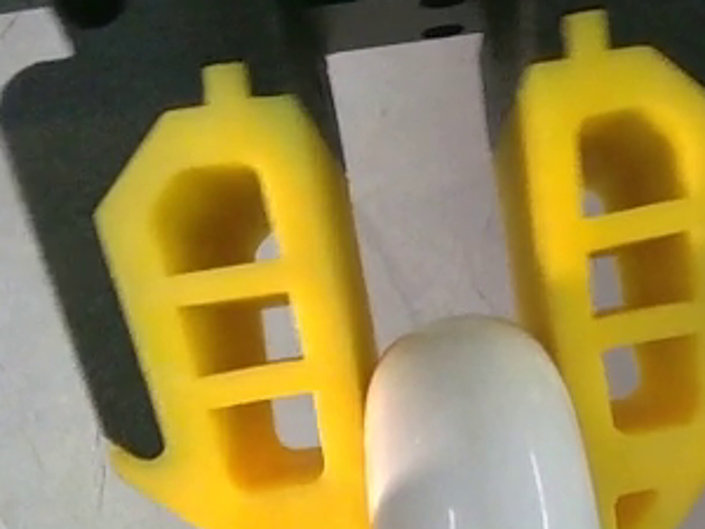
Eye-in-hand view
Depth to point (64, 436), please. 31.2 centimeters
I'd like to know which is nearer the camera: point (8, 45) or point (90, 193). point (90, 193)
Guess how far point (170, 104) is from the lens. 8.4 centimeters
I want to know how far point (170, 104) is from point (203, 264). 1.6 centimeters
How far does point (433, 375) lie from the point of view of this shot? 8.3 centimeters
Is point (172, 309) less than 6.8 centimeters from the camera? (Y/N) N
